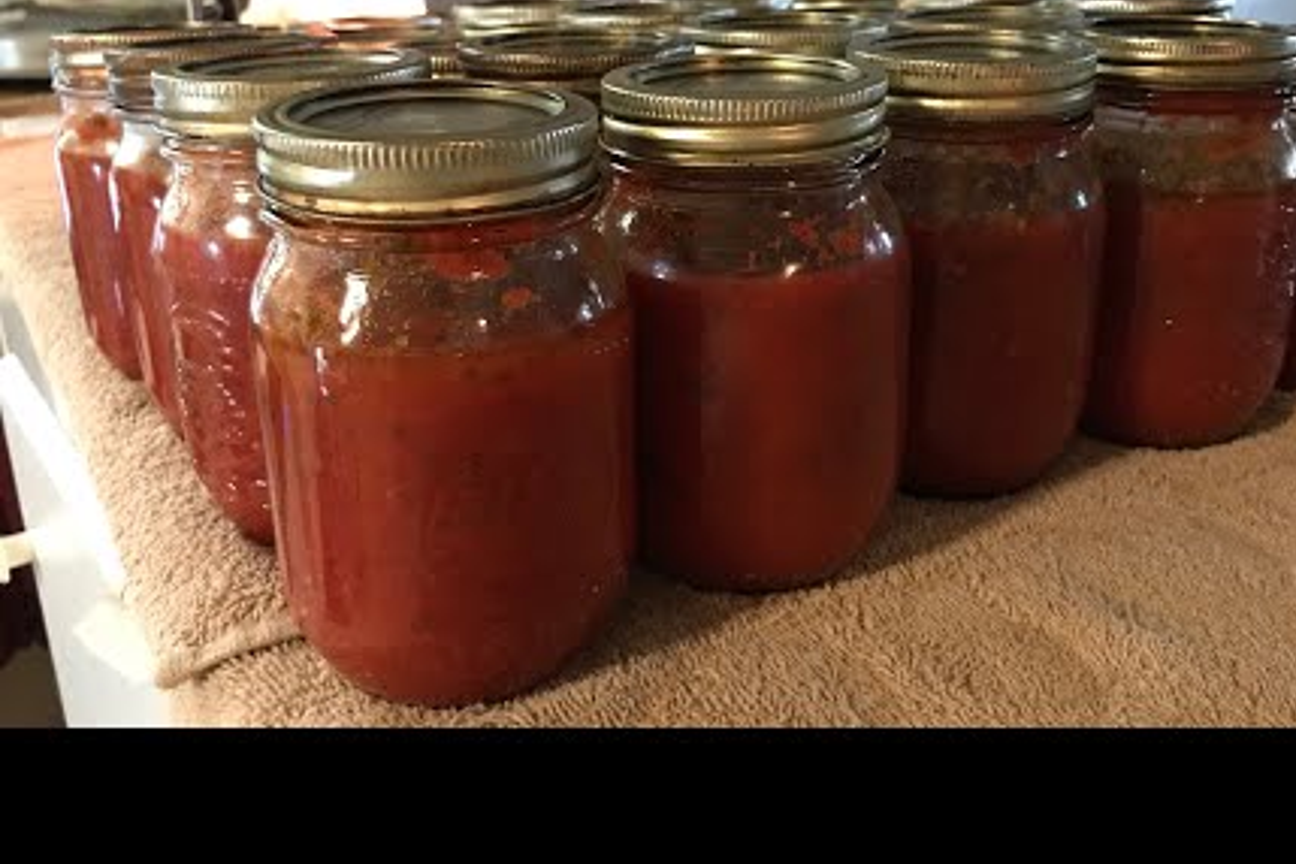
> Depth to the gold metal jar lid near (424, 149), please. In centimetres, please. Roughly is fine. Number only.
40
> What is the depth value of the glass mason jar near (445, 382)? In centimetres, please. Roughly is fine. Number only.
41
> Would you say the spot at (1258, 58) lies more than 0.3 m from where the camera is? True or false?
True
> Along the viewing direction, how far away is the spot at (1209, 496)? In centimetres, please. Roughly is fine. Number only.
55
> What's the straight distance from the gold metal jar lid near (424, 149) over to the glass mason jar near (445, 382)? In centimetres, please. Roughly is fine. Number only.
5
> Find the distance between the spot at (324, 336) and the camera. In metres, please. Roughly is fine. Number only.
0.42
